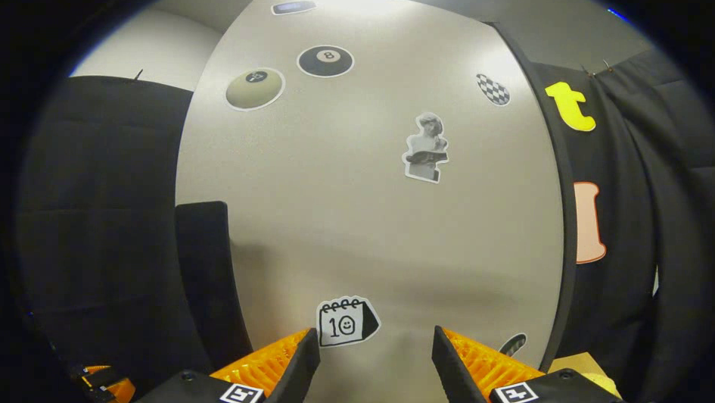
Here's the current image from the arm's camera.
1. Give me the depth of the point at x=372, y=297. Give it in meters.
approximately 0.151 meters
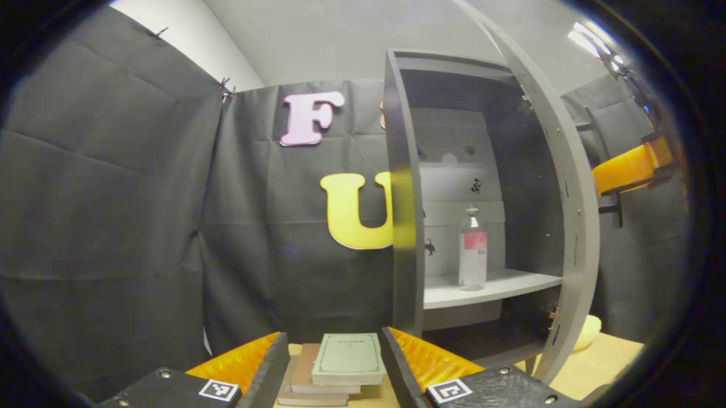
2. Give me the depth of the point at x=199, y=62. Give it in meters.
approximately 1.069 meters
